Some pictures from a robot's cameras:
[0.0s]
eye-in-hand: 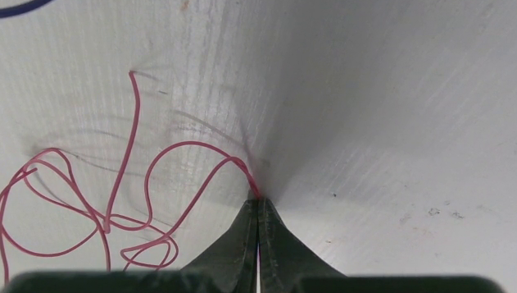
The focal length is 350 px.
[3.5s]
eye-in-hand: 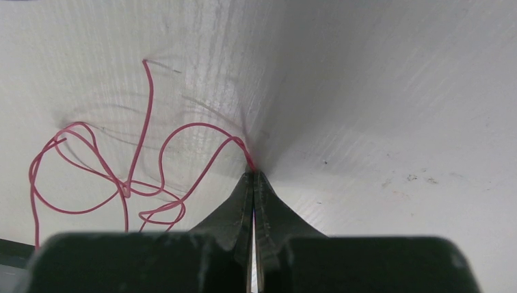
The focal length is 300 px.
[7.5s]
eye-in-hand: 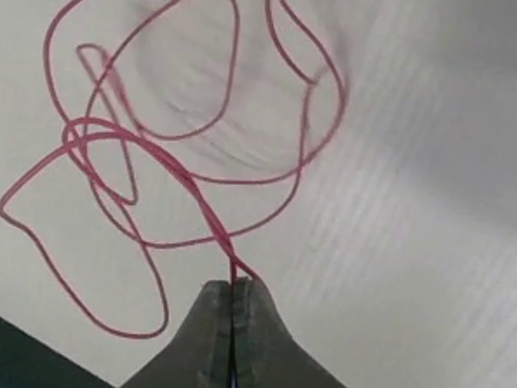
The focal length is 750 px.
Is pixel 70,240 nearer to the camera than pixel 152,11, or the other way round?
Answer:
Pixel 152,11.
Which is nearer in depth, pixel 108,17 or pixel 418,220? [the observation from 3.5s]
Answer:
Pixel 108,17.
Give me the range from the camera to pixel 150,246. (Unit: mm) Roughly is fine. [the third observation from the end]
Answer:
191 mm.
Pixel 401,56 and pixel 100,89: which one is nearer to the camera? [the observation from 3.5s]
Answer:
Pixel 401,56.
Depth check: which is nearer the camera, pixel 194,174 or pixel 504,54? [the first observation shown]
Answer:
Pixel 504,54.
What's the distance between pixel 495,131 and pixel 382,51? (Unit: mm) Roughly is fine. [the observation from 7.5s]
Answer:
34 mm.
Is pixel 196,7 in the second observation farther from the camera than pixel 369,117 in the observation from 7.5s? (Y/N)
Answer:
N.
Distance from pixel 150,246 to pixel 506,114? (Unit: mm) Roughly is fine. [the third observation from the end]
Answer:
172 mm.
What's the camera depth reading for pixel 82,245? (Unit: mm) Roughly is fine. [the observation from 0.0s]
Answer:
201 mm.
